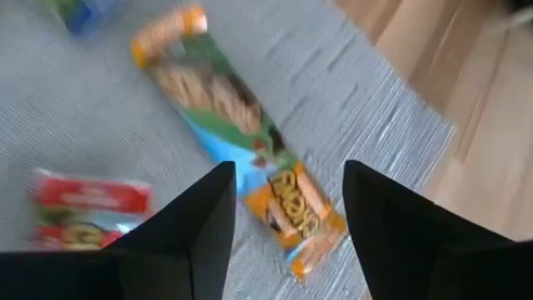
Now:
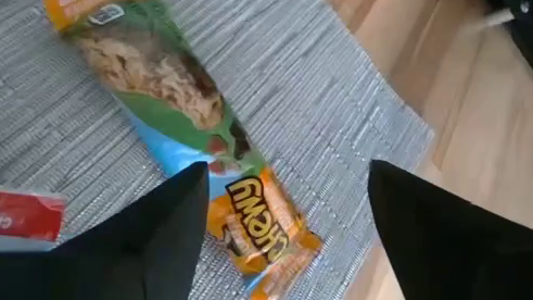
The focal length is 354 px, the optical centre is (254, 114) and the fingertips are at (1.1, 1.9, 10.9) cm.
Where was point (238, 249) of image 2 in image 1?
[279, 227]
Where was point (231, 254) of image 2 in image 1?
[274, 232]
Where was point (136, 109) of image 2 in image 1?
[196, 119]
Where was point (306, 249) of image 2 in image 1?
[335, 229]
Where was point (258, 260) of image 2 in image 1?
[295, 236]
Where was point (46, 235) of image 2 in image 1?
[138, 212]
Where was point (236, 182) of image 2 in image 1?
[275, 173]
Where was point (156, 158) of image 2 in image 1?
[213, 155]
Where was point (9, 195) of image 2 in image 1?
[114, 184]
